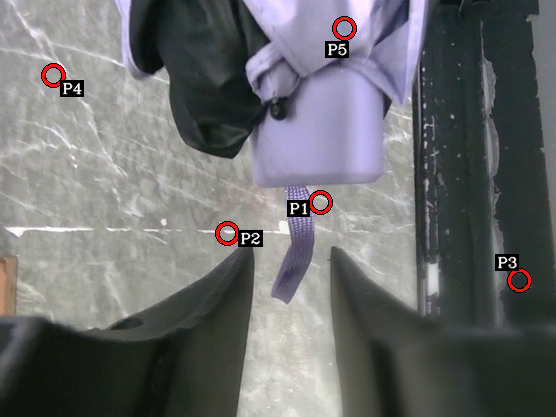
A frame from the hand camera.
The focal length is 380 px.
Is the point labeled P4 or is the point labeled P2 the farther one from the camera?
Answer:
point labeled P4
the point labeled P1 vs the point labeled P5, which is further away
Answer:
point labeled P1
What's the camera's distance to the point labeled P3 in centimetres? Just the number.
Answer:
33
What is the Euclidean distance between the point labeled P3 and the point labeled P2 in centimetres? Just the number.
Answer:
28
